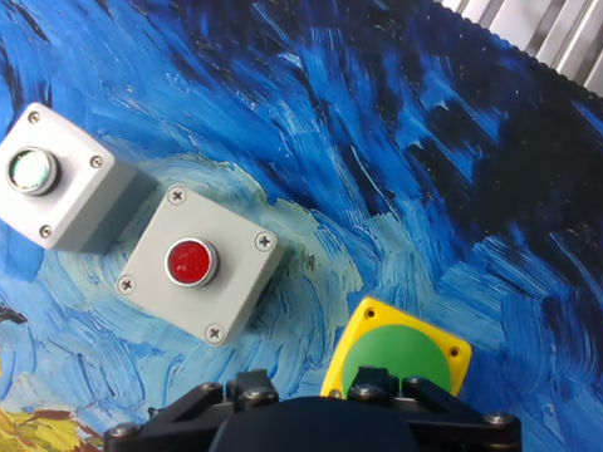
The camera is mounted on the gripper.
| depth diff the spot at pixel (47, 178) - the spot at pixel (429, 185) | -5.8 cm |
